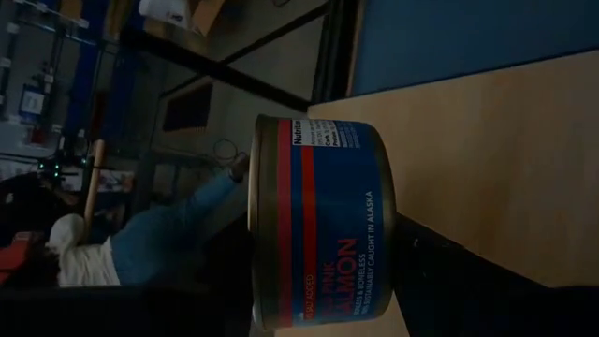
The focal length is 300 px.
distant one of the salmon can at pixel (323, 223), point (489, 33):
point (489, 33)
point (501, 116) distance to camera:
122 mm
point (169, 101) depth value:
3149 mm
